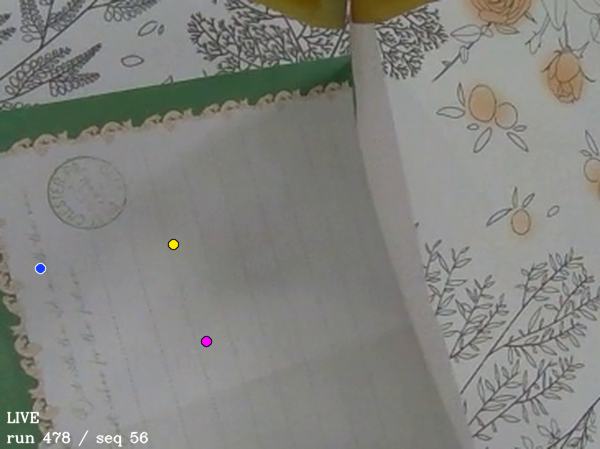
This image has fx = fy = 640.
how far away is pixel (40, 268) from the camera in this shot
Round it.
About 7 in.
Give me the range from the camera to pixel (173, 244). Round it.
It's roughly 7 in from the lens.
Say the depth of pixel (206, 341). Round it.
Maybe 7 in.
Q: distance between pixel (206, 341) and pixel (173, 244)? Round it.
Roughly 1 in.
